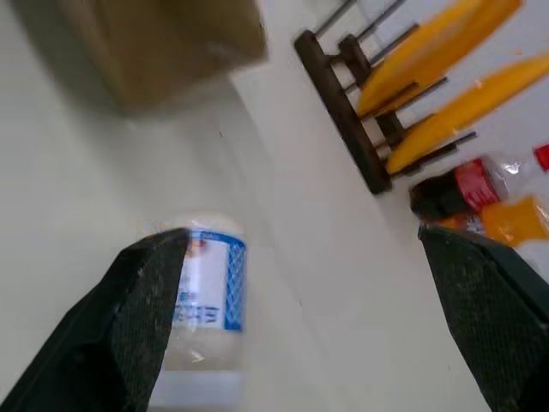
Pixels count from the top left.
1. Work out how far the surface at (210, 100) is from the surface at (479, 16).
9.8 inches
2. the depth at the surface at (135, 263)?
2.9 inches
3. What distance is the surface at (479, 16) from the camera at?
11.6 inches
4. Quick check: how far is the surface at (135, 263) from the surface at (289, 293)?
8.8 inches
